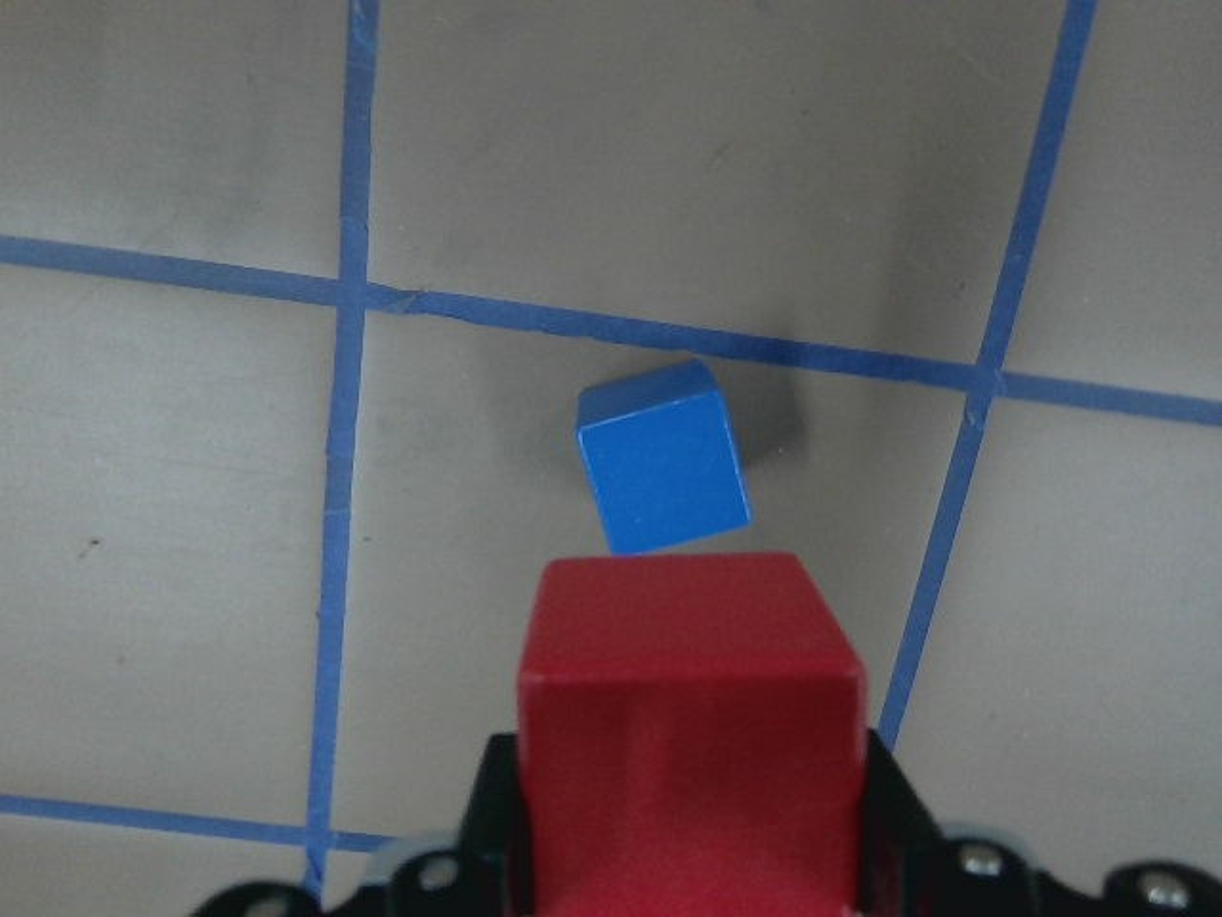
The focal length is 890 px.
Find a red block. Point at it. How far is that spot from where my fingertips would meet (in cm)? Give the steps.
Where the fingertips would meet: at (680, 778), depth: about 16.0 cm
Red block: at (694, 686), depth: about 12.3 cm
Forward = object depth - fingertip depth = 12.3 - 16.0 = -3.7 cm
Right of the fingertips: about -0.1 cm
Down from the fingertips: about -2.6 cm
Straight-line distance = sqrt(forward^2 + right^2 + down^2) = sqrt((-3.7)^2 + (-0.1)^2 + (-2.6)^2) = 4.5 cm
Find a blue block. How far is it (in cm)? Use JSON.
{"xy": [655, 438], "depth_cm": 28.7}
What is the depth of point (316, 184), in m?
0.309
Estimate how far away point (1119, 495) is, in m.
0.351
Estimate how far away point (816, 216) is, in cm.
31.6
